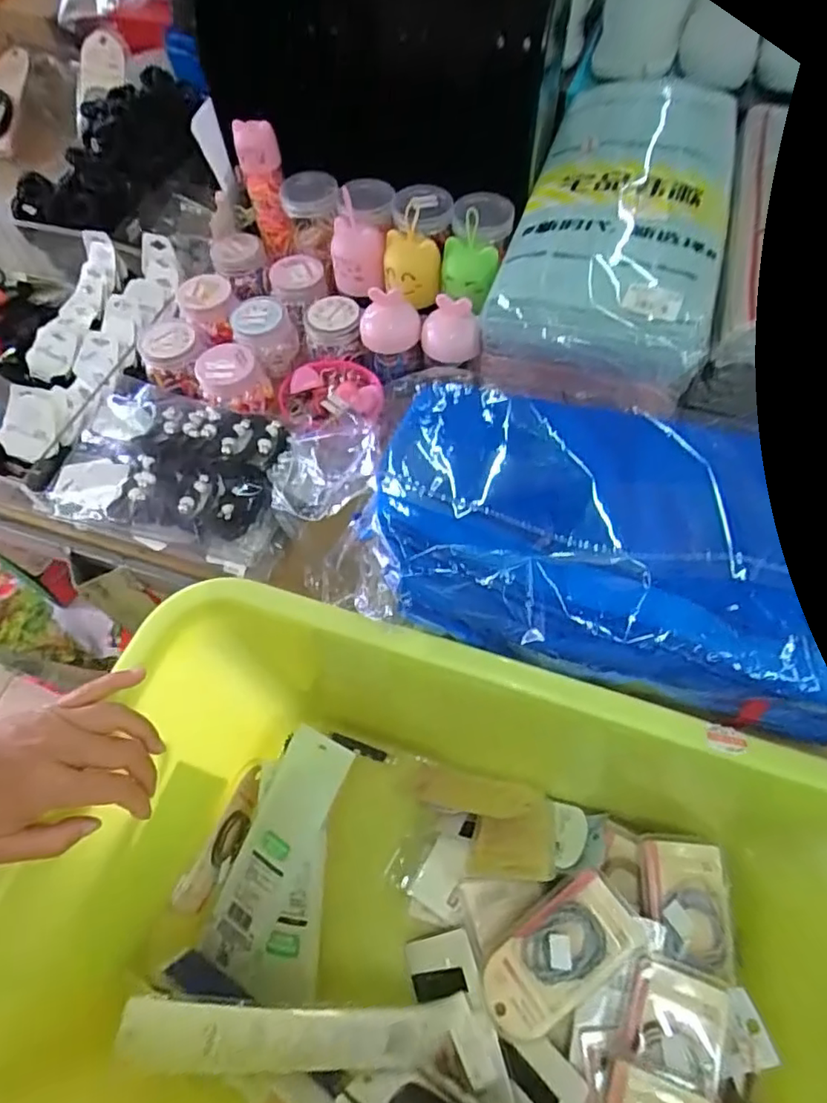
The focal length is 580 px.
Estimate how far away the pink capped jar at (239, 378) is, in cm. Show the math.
Opposite edges: (196, 380), (270, 380)
True span: about 6.6 cm
Span in the image = 270 - 196 = 74 px
Distance = focal length * true span / span in the image = 580 * 6.6 / 74 = 51.7 cm
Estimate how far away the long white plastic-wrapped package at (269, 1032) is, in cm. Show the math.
Opposite edges: (117, 1034), (449, 1036)
True span: about 26.1 cm
Span in the image = sqrt((449 - 117)^2 + (1036 - 1034)^2) = 332 px
Distance = focal length * true span / span in the image = 580 * 26.1 / 332 = 45.6 cm
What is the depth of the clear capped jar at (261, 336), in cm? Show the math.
Opposite edges: (236, 307), (293, 368)
True span: about 8.0 cm
Span in the image = sqrt((293 - 236)^2 + (368 - 307)^2) = 83 px
Distance = focal length * true span / span in the image = 580 * 8.0 / 83 = 55.9 cm
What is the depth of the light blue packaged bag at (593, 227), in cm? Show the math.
Opposite edges: (611, 81), (611, 406)
True span: about 28.0 cm
Span in the image = 406 - 81 = 325 px
Distance = focal length * true span / span in the image = 580 * 28.0 / 325 = 50.0 cm
